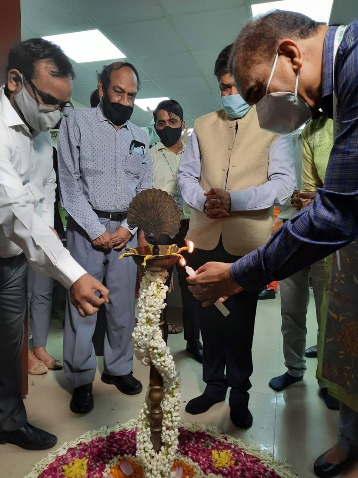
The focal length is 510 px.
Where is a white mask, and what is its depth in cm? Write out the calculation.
Pixel: (282, 109)
Edge pixels: (276, 55), (285, 134)
Apparent size = √((285 − 276)² + (134 − 55)²) = 80 px
True size ≈ 15.7 cm
Depth = focal length × true size ÷ apparent size = 510 × 15.7 ÷ 80 = 100.1 cm
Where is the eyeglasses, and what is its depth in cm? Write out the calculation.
Pixel: (49, 98)
Edge pixels: (26, 79), (73, 109)
Apparent size = √((73 − 26)² + (109 − 79)²) = 56 px
True size ≈ 13.9 cm
Depth = focal length × true size ÷ apparent size = 510 × 13.9 ÷ 56 = 126.6 cm
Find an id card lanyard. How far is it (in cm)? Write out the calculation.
Pixel: (335, 101)
Edge pixels: (339, 269), (341, 25)
Apparent size = √((341 − 339)² + (269 − 25)²) = 244 px
True size ≈ 42.4 cm
Depth = focal length × true size ÷ apparent size = 510 × 42.4 ÷ 244 = 88.6 cm
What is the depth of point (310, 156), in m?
1.51
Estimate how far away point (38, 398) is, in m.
1.59
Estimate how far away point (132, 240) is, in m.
1.61
